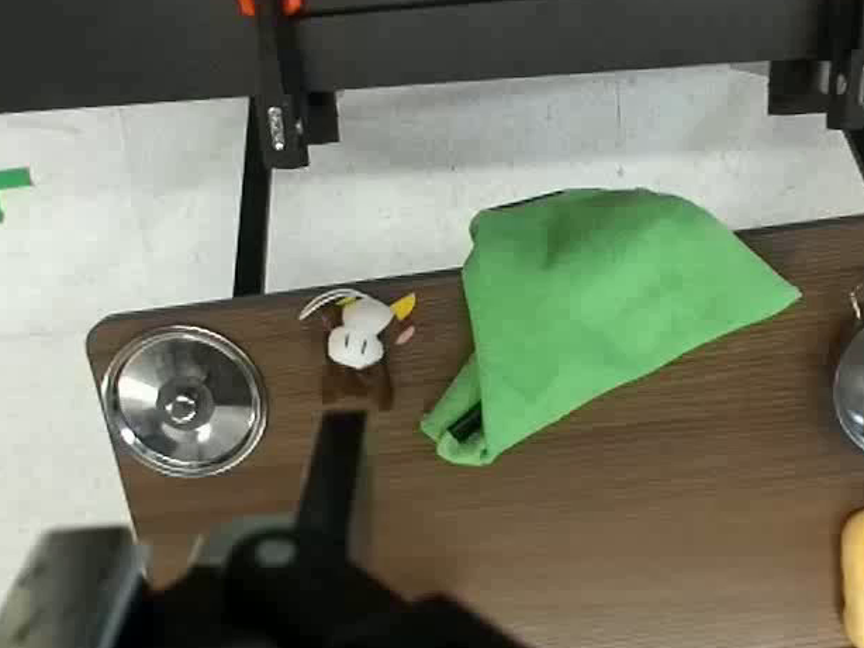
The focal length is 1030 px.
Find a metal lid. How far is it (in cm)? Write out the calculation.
Position in the image: (182, 392)
Edge pixels: (128, 343), (242, 458)
Apparent span = sqrt((242 - 128)^2 + (458 - 343)^2) = 162 px
True span ≈ 9.7 cm
Depth = focal length * true span / apparent span = 1030 * 9.7 / 162 = 61.7 cm
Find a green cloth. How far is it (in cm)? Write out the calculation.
Position in the image: (608, 276)
Edge pixels: (527, 201), (622, 384)
Apparent span = sqrt((622 - 527)^2 + (384 - 201)^2) = 206 px
True span ≈ 12.4 cm
Depth = focal length * true span / apparent span = 1030 * 12.4 / 206 = 62.0 cm
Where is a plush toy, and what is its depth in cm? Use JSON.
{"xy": [370, 326], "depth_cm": 58.9}
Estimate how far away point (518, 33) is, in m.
0.502
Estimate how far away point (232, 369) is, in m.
0.621
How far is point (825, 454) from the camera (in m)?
0.619
